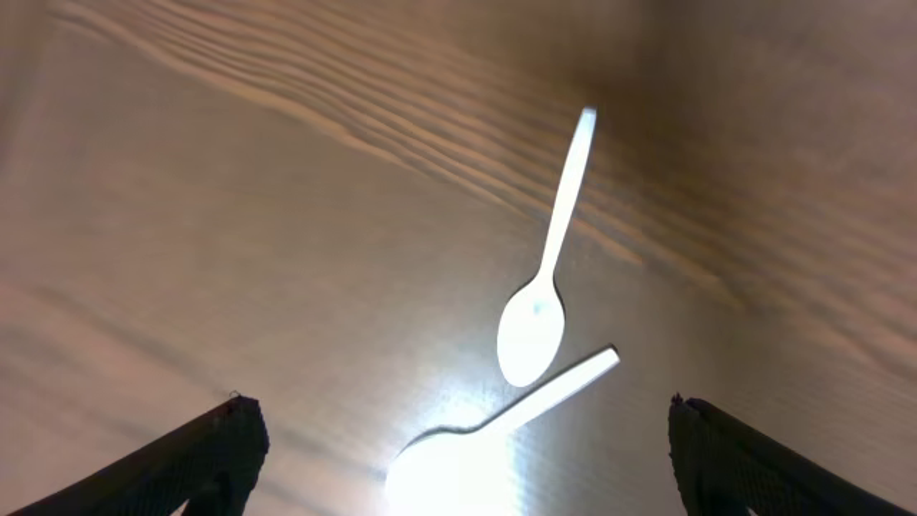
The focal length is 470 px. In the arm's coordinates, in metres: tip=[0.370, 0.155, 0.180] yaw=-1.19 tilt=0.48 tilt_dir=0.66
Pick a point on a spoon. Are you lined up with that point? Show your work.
Spoon: at (530, 331)
Going straight down, the gripper lands at: (505, 316)
Gap right in the picture ≈ 0.016 m
Gap up in the picture ≈ -0.009 m
Picture right, in the arm's axes = (cos(yaw), sin(yaw)) = (cos(-1.19), sin(-1.19)) = (0.372, -0.928)
Picture up, in the arm's axes = (-sin(yaw), cos(yaw)) = (0.928, 0.372)
Move = gap right × picture right + gap up × picture up = 0.016 × (0.372, -0.928) + (-0.009) × (0.928, 0.372) = (-0.002, -0.018) m
New position = tip + move = (0.370, 0.155) + (-0.002, -0.018) = (0.368, 0.137) m
Distance to move = √((-0.002)² + (-0.018)²) = 0.018 m
Lined up (within 0.02 m)? 0.018 < 0.02, so yes
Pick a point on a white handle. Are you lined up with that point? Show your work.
White handle: at (578, 155)
Going straight down, the gripper lands at: (505, 316)
Gap right in the picture ≈ 0.043 m
Gap up in the picture ≈ 0.097 m
Picture right, in the arm's axes = (cos(yaw), sin(yaw)) = (cos(-1.19), sin(-1.19)) = (0.372, -0.928)
Picture up, in the arm's axes = (-sin(yaw), cos(yaw)) = (0.928, 0.372)
Move = gap right × picture right + gap up × picture up = 0.043 × (0.372, -0.928) + 0.097 × (0.928, 0.372) = (0.106, -0.004) m
New position = tip + move = (0.370, 0.155) + (0.106, -0.004) = (0.476, 0.151) m
Distance to move = √(0.106² + (-0.004)²) = 0.106 m
Lined up (within 0.02 m)? 0.106 ≥ 0.02, so no
